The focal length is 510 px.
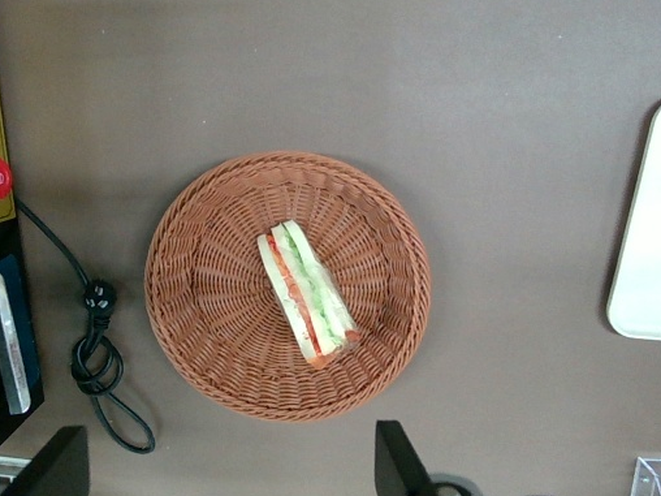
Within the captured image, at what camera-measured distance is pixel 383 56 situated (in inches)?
20.25

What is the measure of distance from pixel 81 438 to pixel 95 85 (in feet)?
1.571

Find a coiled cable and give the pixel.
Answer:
(99,362)

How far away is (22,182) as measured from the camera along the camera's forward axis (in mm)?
544

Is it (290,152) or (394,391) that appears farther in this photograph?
(394,391)

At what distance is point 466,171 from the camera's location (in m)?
0.543

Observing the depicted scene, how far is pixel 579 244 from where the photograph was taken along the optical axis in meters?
0.564

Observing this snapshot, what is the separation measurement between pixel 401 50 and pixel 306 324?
0.292 m

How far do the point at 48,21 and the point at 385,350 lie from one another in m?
0.497

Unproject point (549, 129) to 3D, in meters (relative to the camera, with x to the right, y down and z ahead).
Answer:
(0.228, -0.123, 0.533)

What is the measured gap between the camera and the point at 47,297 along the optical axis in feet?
1.895

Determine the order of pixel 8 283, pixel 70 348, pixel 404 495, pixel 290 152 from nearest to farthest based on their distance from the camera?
1. pixel 404 495
2. pixel 290 152
3. pixel 8 283
4. pixel 70 348

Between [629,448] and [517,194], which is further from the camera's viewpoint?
[629,448]

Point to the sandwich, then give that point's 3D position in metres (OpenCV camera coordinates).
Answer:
[307, 296], at (-0.022, 0.045, 0.475)

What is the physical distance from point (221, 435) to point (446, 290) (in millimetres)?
326

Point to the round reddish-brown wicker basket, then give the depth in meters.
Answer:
[197,337], 0.558 meters

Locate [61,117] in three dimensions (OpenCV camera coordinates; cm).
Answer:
(-29.1, -14.1, 52.7)

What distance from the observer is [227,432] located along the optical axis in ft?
2.038

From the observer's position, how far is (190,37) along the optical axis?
508 millimetres

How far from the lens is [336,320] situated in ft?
1.526
